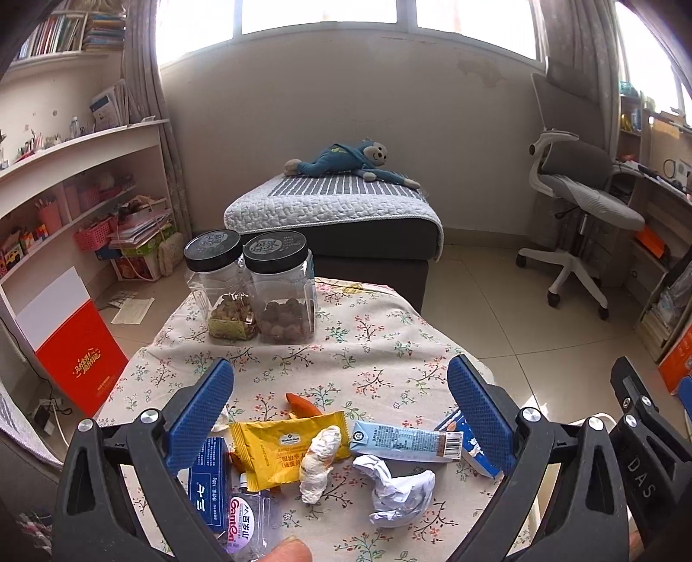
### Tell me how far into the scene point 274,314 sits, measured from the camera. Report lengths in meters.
I'd say 0.377 m.

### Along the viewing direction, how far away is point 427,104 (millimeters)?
It's 919 mm away.

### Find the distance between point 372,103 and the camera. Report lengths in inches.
Looks like 37.0 in.

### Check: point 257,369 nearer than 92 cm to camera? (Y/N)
Y

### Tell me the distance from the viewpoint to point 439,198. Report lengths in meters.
Somewhere near 1.172 m.

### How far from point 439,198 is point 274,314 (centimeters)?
It comes to 108.0 cm.

